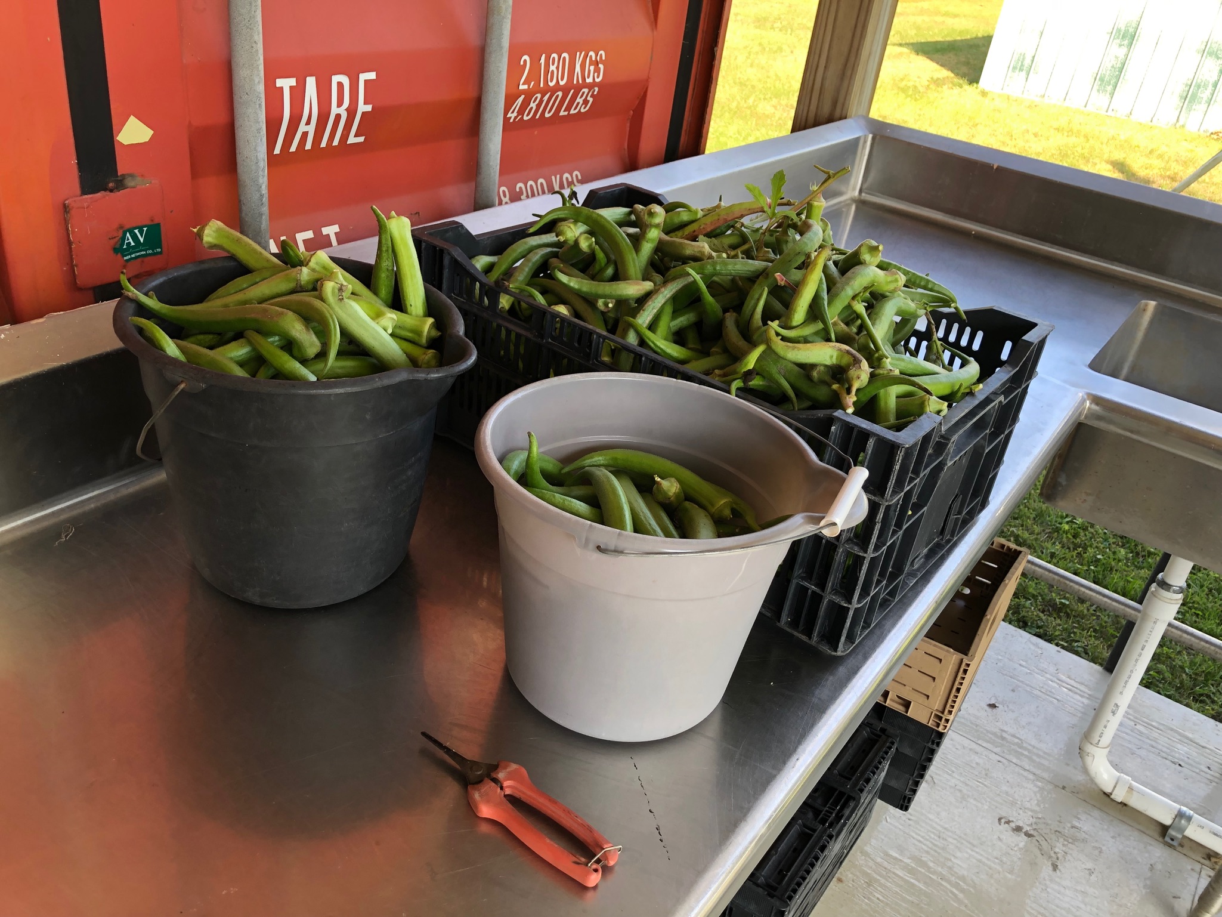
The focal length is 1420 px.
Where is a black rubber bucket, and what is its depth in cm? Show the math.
Location: (292, 456)
Opposite edges: (114, 317), (405, 547)
Size in pixels = √((405 - 114)² + (547 - 317)²) = 371 px
Physical size ≈ 29.6 cm
Distance = focal length · physical size / size in pixels = 1420 · 29.6 / 371 = 113.3 cm
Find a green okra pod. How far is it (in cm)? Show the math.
Location: (234, 320)
Opposite edges: (123, 291), (321, 345)
Size in pixels = √((321 - 123)² + (345 - 291)²) = 205 px
Physical size ≈ 16.4 cm
Distance = focal length · physical size / size in pixels = 1420 · 16.4 / 205 = 113.6 cm
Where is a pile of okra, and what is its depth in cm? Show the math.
Location: (743, 299)
Opposite edges: (476, 258), (978, 364)
Size in pixels = √((978 - 476)² + (364 - 258)²) = 513 px
Physical size ≈ 49.6 cm
Distance = focal length · physical size / size in pixels = 1420 · 49.6 / 513 = 137.3 cm
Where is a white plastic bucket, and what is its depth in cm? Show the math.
Location: (633, 593)
Opposite edges: (578, 729), (699, 388)
Size in pixels = √((699 - 578)² + (729 - 388)²) = 362 px
Physical size ≈ 28.0 cm
Distance = focal length · physical size / size in pixels = 1420 · 28.0 / 362 = 109.8 cm
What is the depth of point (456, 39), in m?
1.636
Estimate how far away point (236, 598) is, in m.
1.232
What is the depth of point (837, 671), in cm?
125.5
